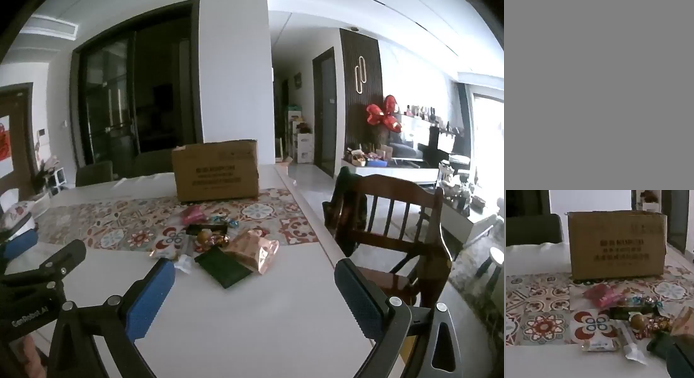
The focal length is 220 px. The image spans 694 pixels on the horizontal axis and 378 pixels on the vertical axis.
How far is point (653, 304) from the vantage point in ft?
1.395

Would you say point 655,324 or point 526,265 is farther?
point 526,265

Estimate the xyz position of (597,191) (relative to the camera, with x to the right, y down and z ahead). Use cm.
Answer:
(-0.3, -65.6, 149.0)

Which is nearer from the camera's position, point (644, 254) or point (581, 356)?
point (581, 356)

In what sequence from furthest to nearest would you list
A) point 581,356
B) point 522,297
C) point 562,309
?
point 522,297
point 562,309
point 581,356

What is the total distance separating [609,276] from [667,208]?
339.0cm

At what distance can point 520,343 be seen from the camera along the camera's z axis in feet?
1.087

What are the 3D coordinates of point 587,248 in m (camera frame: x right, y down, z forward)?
(-0.027, -0.079, 0.495)

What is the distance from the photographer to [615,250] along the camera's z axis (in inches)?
19.84

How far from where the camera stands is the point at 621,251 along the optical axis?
19.96 inches

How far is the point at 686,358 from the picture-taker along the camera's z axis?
8.9cm

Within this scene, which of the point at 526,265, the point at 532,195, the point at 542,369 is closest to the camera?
the point at 542,369

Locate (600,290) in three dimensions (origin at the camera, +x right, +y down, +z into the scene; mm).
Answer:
(1, 14, 454)

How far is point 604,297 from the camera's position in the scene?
1.413 ft

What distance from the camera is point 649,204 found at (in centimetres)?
357.7

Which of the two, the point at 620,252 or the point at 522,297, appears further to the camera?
the point at 620,252

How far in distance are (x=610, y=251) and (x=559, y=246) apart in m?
0.354

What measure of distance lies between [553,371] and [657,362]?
14.7 centimetres

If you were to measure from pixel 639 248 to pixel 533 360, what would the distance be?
341 millimetres

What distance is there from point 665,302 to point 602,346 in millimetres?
185

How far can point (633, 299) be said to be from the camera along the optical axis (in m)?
0.438

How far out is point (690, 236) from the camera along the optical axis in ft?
8.959

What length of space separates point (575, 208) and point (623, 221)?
3.726 ft
